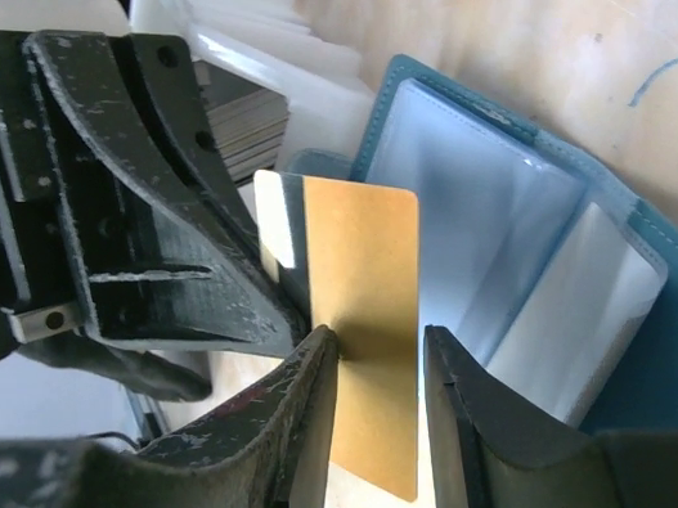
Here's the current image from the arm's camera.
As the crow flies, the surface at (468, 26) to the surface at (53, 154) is 14.3 centimeters.
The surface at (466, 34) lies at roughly 19.3 centimeters from the camera.
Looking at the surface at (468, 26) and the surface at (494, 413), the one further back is the surface at (468, 26).
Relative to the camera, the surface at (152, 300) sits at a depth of 19.4 centimeters.
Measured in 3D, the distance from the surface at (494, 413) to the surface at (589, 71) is 10.8 centimeters.
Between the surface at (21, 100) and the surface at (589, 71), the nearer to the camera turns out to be the surface at (589, 71).
